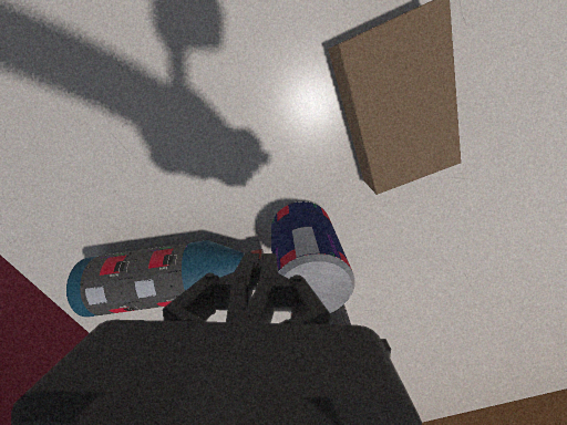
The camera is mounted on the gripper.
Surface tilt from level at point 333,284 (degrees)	0 degrees
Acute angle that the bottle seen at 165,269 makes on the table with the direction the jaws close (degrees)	9 degrees
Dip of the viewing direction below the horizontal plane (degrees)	62 degrees
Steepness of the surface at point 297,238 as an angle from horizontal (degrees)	90 degrees
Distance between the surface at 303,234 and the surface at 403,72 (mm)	160 millimeters
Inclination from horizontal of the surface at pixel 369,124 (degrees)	0 degrees
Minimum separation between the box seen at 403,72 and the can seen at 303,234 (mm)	56 millimeters
